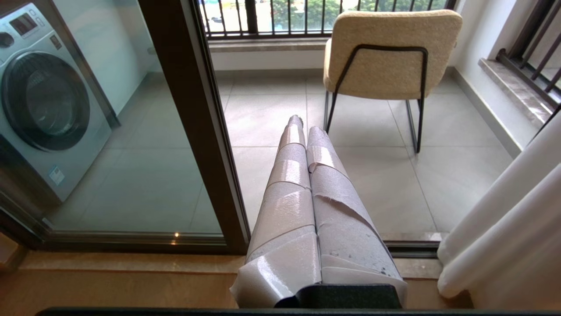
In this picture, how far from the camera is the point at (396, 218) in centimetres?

128.3 cm

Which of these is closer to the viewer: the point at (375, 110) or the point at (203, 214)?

The point at (203, 214)

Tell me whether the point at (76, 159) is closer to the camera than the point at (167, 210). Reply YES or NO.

YES

